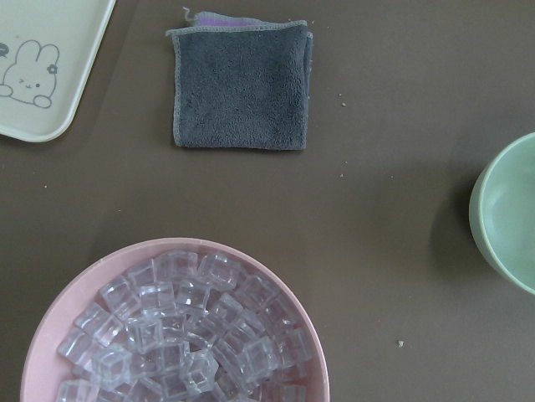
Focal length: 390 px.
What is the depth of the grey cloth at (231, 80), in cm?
37.3
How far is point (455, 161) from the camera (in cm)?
36.0
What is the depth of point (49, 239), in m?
0.36
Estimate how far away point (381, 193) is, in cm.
35.8
